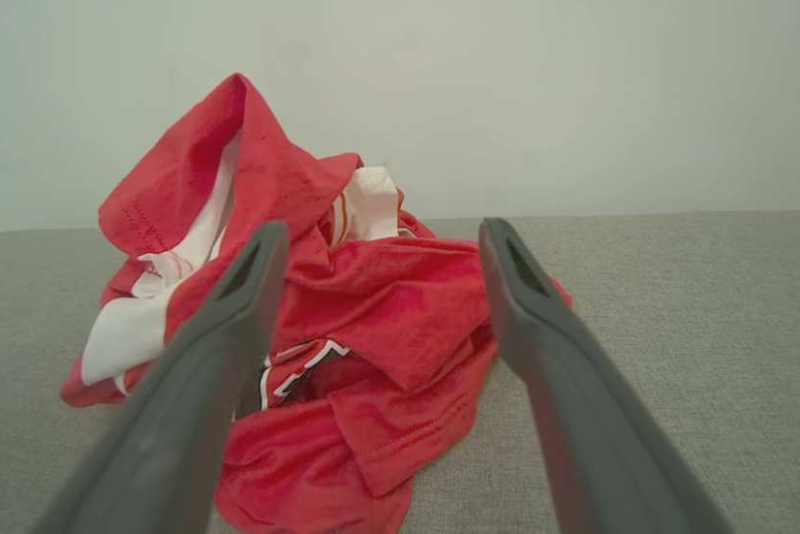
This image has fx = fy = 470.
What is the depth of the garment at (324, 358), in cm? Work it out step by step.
Actual size ≈ 19.6 cm
Edge pixels: (106, 201), (447, 447)
Size in the image = √((447 - 106)² + (447 - 201)²) = 420 px
Distance from the camera = focal length · actual size / size in the image = 470 · 19.6 / 420 = 21.9 cm
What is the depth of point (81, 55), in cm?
60.6
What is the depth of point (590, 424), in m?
0.065
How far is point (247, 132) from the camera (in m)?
0.202
